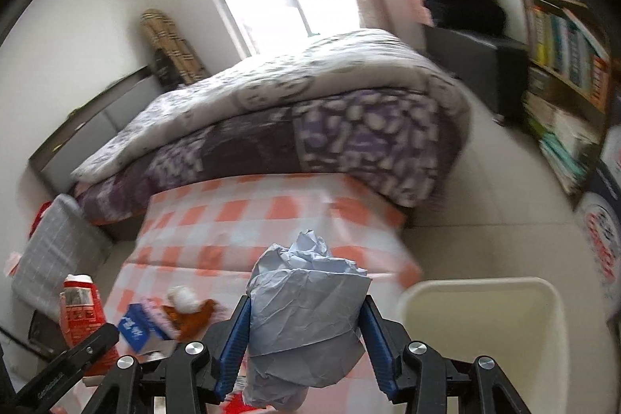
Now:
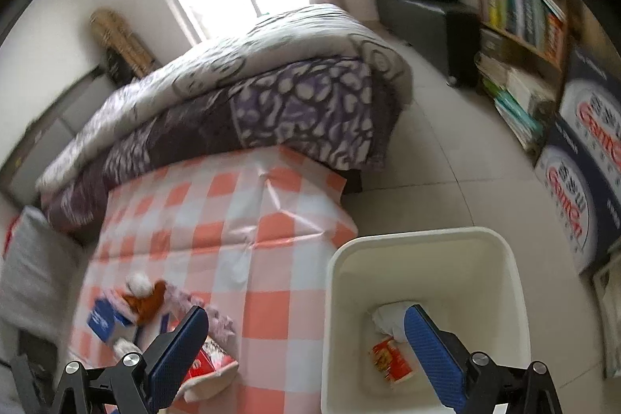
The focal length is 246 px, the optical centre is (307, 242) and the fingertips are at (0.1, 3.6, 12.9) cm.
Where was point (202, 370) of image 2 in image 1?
[245, 408]
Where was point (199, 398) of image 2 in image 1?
out of view
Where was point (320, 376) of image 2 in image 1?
out of view
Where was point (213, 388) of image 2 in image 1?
out of view
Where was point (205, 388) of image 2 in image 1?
out of view
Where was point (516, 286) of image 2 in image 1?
[561, 338]
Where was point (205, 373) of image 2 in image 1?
[248, 410]
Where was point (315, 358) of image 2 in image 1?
[375, 399]
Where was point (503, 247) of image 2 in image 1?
[554, 298]
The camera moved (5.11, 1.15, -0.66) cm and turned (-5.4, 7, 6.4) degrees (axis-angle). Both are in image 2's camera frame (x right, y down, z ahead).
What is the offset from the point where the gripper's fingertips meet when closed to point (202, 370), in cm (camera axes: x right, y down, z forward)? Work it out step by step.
In image 1: (245, 408)
Lens distortion: too large to triangulate
Estimated depth ≈ 20.8 cm
Right of the camera ≈ -10.7 cm
Down from the camera ≈ 13.0 cm
Offset = (right, down, depth) - fingertips = (-10.7, 13.0, 20.8) - (0.1, 3.6, 12.9) = (-10.8, 9.4, 7.9) cm
Would closing now pinch that exact spot? no
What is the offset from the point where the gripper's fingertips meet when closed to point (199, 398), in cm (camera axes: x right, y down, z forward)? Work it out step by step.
In image 1: out of view, so can't triangulate
Estimated depth ≈ 20.8 cm
Right of the camera ≈ -11.8 cm
Down from the camera ≈ 17.0 cm
Offset = (right, down, depth) - fingertips = (-11.8, 17.0, 20.8) - (0.1, 3.6, 12.9) = (-11.9, 13.4, 7.9) cm
Would closing now pinch that exact spot? no
